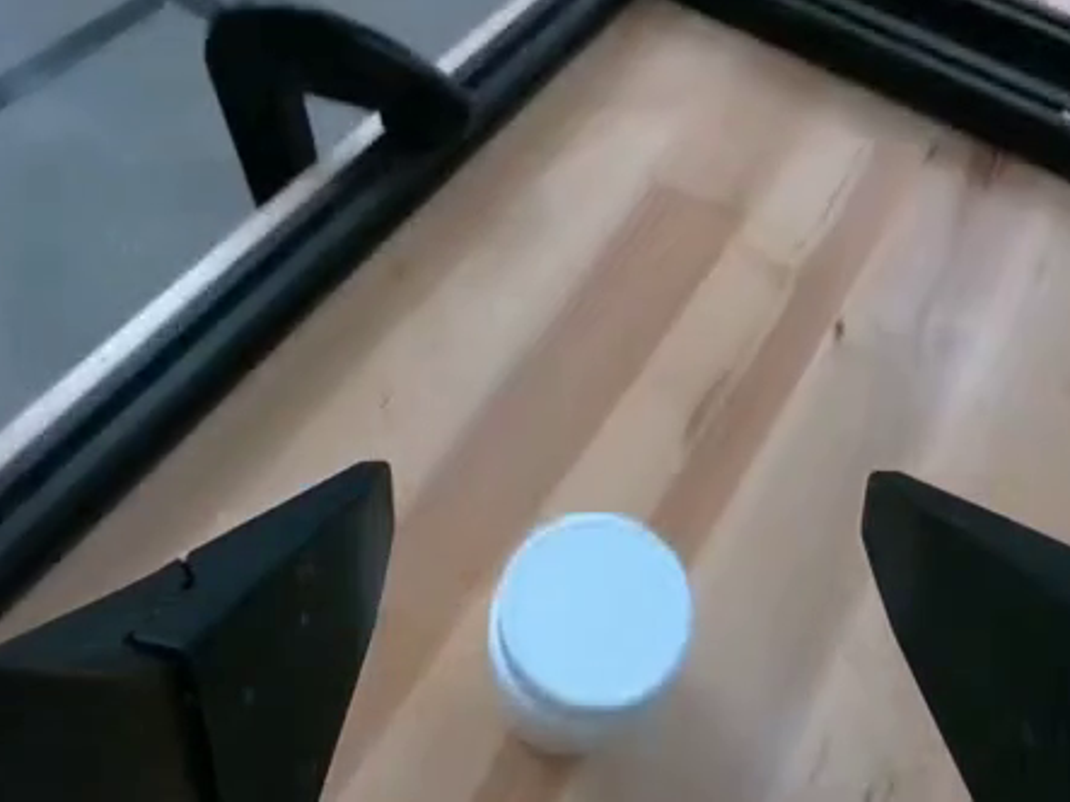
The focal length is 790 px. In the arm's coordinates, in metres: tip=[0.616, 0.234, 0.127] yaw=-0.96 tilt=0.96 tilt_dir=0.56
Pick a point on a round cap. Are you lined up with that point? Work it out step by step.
Round cap: pixel (595, 600)
Spot straight below the gripper: (613, 604)
Offset right in the picture ≈ -0.004 m
Offset up in the picture ≈ 0.001 m
Picture right, in the arm's axes = (cos(yaw), sin(yaw)) = (cos(-0.96), sin(-0.96)) = (0.574, -0.819)
Picture up, in the arm's axes = (-sin(yaw), cos(yaw)) = (0.819, 0.574)
Move = offset right × picture right + offset up × picture up = -0.004 × (0.574, -0.819) + 0.001 × (0.819, 0.574) = (-0.001, 0.004) m
Goal = tip + move = (0.616, 0.234) + (-0.001, 0.004) = (0.615, 0.238) m
Length of the move = √((-0.001)² + 0.004²) = 0.004 m
Lined up (within 0.02 m)? 0.004 < 0.02, so yes
